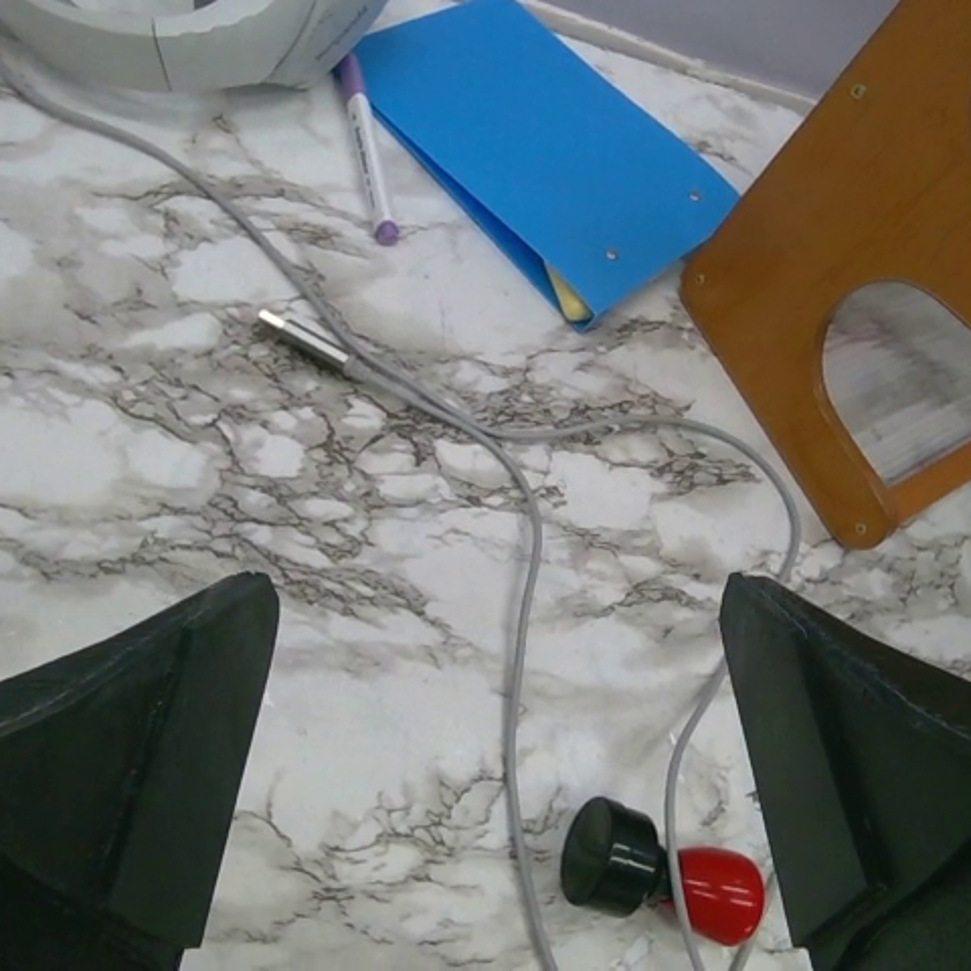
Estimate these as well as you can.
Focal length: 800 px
Input: Which way, right or left in the camera's view, would the blue folder at <583, 191> move if kicked on the side turned toward the headset at <233, 41>?
Output: right
Input: If the blue folder at <583, 191> were nudged slightly to the right from the camera's view, would the blue folder at <583, 191> and the purple pen at <350, 69> end up further apart or closer together?
Output: further apart
Input: Would turning the camera left swing it toward or away from the headset at <233, 41>?
Output: toward
Input: To bring the purple pen at <350, 69> and the gripper together by moving only the gripper, which way should it go in the camera view: right or left?
Output: left
